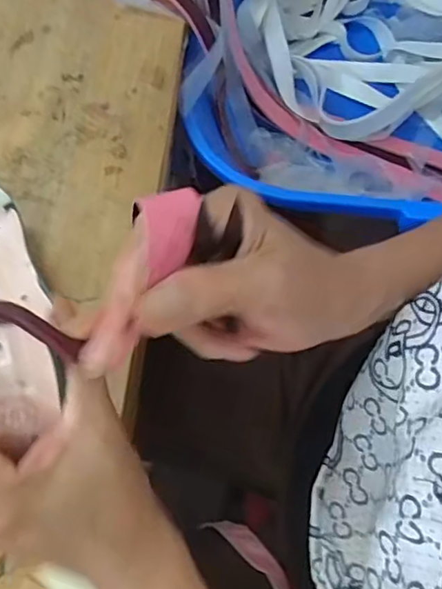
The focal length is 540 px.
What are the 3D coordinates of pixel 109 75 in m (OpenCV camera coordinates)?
(-0.107, -0.211, 0.488)

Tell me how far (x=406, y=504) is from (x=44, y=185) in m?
0.358

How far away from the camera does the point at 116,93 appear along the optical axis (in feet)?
1.582

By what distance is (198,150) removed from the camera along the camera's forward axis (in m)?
0.518

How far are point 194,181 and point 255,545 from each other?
34.8cm

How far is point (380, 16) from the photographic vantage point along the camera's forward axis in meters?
0.761

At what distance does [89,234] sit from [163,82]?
0.175 meters

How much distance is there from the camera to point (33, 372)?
0.228 m

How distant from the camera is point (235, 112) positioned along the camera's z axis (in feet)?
2.183

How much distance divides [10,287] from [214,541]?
287 mm

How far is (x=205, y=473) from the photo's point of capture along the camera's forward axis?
54.8 cm

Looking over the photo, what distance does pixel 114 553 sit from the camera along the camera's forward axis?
24.2cm

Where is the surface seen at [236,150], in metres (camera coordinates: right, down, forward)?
(0.018, -0.176, 0.642)

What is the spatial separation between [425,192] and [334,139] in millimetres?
126

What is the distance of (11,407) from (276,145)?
55.0 cm

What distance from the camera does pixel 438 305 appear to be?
27.5 cm

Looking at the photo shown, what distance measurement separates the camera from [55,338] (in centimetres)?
21.6

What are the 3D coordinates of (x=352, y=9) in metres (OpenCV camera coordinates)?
(0.193, -0.422, 0.774)
